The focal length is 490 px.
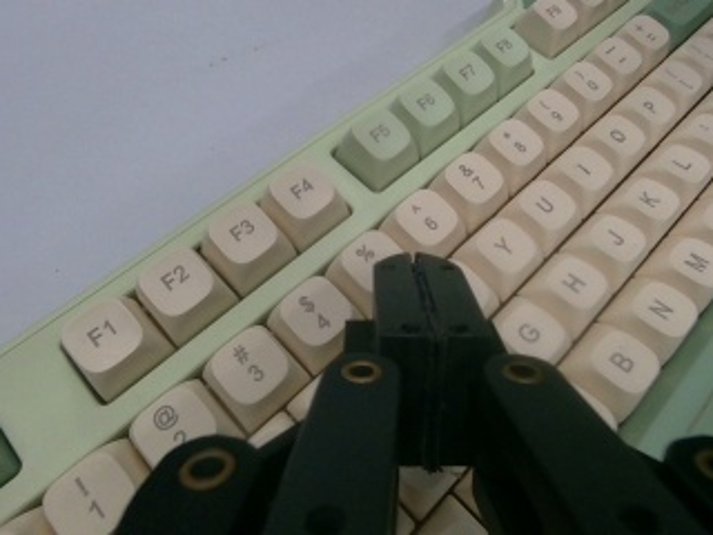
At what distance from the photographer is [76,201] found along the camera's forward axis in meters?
0.17

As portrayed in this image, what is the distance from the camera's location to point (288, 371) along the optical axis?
10.6 cm

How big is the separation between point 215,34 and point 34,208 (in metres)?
0.11

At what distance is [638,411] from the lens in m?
0.11

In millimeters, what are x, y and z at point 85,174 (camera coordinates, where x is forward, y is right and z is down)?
(180, -101, -34)

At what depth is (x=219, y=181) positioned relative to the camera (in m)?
0.18

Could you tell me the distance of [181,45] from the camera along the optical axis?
0.717 ft

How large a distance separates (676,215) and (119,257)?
0.17 m

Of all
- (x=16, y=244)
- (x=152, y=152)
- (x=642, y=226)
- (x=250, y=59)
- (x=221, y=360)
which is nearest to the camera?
(x=221, y=360)

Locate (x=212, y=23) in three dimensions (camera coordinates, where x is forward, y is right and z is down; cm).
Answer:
(22.7, -6.8, -11.5)

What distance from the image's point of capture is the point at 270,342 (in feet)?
0.35

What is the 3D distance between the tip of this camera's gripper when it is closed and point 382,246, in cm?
1.5

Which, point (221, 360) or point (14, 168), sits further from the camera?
point (14, 168)

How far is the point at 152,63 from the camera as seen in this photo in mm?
212

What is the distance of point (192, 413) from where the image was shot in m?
0.10

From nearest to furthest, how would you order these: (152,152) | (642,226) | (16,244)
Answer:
(642,226)
(16,244)
(152,152)

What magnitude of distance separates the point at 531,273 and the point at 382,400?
7.7 cm

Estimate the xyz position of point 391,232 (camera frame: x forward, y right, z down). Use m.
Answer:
(0.123, 0.009, -0.009)

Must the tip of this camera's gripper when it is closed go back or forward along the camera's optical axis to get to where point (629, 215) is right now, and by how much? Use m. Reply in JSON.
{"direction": "forward", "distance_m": 0.018}

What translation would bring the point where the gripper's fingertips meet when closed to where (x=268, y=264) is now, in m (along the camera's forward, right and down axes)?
(0.007, -0.033, -0.008)

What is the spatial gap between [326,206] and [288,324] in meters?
0.03

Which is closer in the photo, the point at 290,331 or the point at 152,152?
the point at 290,331

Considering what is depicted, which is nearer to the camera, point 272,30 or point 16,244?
point 16,244

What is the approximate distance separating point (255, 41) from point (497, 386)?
0.672 feet

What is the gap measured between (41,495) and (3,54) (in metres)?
0.21

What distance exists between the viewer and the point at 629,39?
0.16 metres

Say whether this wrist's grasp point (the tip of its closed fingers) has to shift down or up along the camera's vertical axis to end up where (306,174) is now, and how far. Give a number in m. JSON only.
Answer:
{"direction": "up", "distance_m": 0.032}
